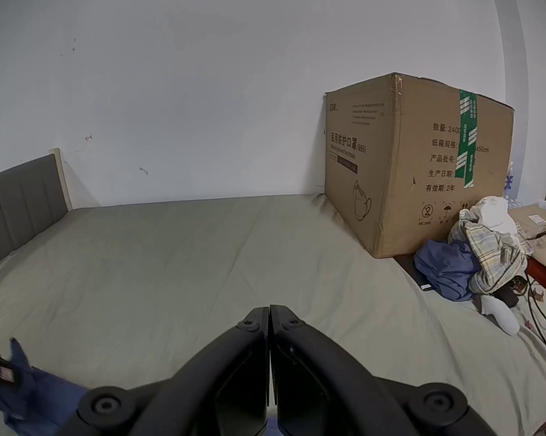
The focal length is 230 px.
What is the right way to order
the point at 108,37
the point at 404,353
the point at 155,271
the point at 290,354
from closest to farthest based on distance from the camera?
the point at 290,354 < the point at 404,353 < the point at 155,271 < the point at 108,37

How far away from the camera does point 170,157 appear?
1.066 m

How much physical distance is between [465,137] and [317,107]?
697mm

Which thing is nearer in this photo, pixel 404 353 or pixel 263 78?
pixel 404 353

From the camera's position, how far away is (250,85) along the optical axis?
37.74 inches

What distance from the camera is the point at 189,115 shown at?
0.994 metres

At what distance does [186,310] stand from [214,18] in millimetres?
1178

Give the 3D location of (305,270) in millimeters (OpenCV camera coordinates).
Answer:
(82, 135, 592)

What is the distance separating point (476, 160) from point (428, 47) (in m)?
0.886

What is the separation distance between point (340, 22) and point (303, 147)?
2.213 feet

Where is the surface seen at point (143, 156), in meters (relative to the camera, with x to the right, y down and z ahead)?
(-0.657, -0.304, 1.051)

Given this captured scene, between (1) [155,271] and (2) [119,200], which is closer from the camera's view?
(1) [155,271]

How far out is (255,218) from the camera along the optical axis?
2.957ft

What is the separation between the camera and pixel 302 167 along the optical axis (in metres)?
1.138

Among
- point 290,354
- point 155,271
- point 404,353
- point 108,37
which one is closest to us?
point 290,354

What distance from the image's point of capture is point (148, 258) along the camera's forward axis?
64.6cm

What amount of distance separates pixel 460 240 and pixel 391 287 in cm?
23.5

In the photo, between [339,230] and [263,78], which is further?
[263,78]

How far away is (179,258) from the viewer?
65.3 cm

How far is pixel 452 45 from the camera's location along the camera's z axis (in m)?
0.856

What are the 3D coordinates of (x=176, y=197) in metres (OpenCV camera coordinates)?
(-0.497, -0.104, 1.148)

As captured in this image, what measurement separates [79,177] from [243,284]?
122.9cm

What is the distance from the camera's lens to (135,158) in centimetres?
104.9
